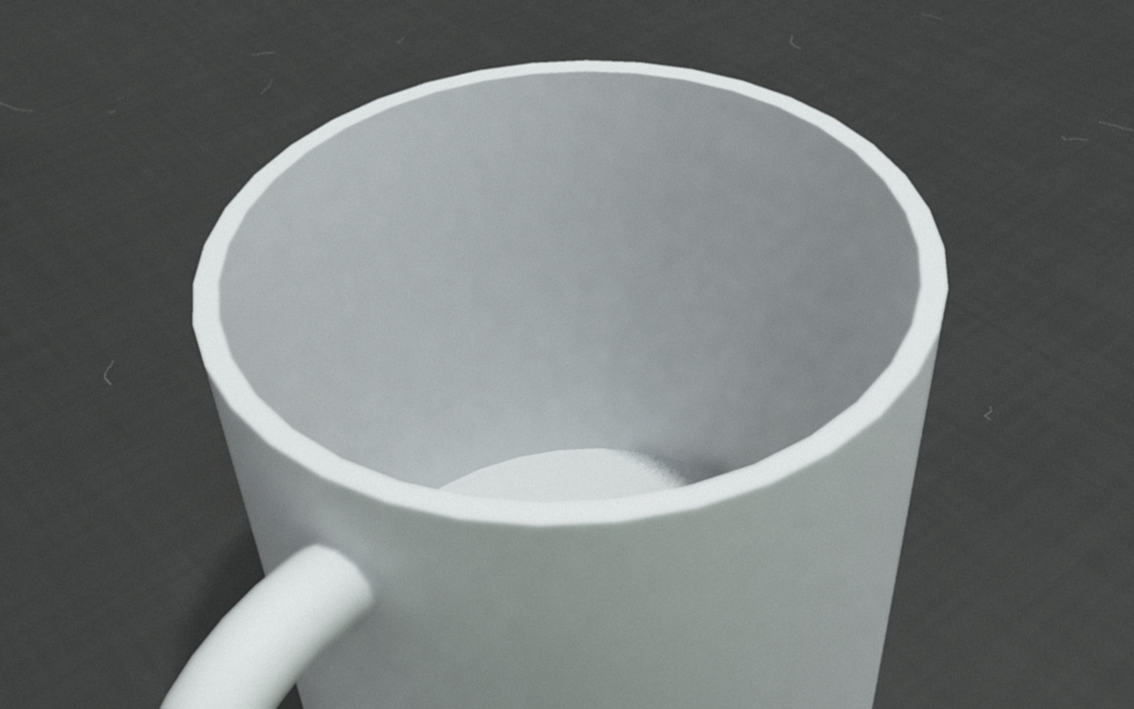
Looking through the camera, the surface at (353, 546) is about 5.8 inches away.
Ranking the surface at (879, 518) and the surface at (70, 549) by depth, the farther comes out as the surface at (70, 549).
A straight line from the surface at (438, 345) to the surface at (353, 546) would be 3.3 inches long.
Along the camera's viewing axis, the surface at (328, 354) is 8.2 inches out.
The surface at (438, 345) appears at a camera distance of 8.9 inches.
